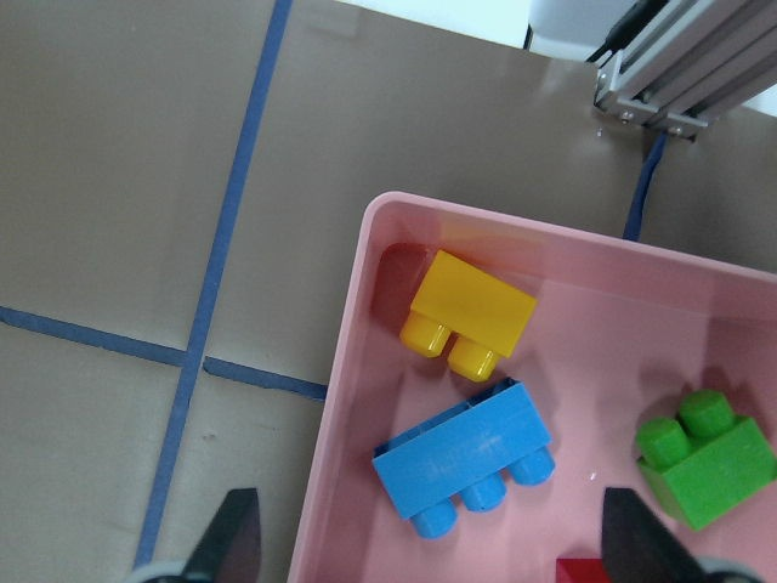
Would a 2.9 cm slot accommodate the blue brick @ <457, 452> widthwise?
Nope
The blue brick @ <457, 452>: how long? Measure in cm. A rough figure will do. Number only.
9
